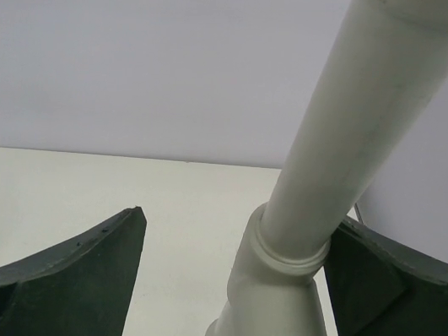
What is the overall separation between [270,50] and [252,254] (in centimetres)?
56.3

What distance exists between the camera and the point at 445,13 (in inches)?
2.39

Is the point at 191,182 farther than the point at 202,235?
Yes

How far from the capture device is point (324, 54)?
62.7 cm

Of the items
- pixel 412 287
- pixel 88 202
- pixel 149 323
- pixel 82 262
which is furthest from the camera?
pixel 88 202

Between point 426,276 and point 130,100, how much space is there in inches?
27.31

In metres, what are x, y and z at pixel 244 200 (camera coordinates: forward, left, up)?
(0.749, -0.046, -0.074)

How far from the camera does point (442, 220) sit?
20.94 inches

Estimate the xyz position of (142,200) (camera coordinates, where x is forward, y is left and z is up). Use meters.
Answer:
(0.721, 0.179, -0.071)

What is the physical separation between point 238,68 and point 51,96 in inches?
15.53

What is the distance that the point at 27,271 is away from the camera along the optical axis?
0.078 meters

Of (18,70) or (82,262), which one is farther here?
(18,70)

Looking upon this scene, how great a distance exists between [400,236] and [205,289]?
1.310 feet

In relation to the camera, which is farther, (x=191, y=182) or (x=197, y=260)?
(x=191, y=182)

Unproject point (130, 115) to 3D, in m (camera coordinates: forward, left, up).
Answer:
(0.726, 0.205, 0.115)

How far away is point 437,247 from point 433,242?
0.046 feet

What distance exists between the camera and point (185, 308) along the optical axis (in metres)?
0.565

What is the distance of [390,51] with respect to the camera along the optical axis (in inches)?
2.70

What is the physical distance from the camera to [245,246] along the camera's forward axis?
13.0 cm

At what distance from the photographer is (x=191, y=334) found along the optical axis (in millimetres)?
536

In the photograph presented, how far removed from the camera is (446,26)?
0.062 m

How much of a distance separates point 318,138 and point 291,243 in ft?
0.144

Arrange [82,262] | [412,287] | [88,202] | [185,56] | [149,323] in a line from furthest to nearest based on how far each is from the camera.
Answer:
[88,202] > [185,56] > [149,323] > [82,262] > [412,287]
